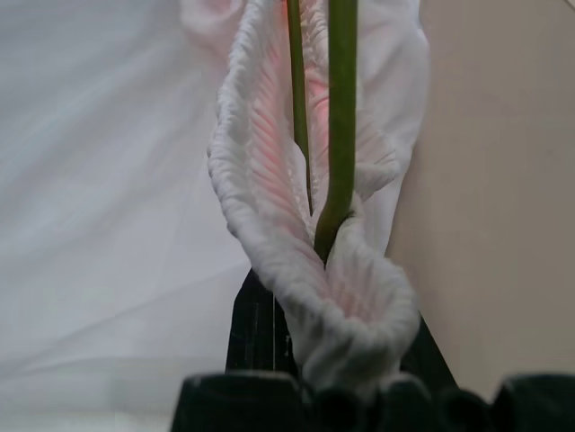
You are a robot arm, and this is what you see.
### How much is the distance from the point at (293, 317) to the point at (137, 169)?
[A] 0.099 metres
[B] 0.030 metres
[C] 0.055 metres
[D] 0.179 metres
[D] 0.179 metres

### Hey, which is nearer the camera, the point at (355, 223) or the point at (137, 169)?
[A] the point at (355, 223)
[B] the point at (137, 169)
[A] the point at (355, 223)

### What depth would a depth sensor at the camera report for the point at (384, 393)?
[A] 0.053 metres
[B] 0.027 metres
[A] 0.053 metres

